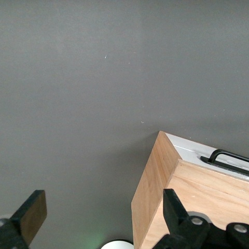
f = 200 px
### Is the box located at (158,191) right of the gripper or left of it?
Relative to the gripper, the box located at (158,191) is on the right.

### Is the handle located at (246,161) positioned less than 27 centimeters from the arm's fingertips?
No.

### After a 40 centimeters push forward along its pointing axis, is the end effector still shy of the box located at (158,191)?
No.

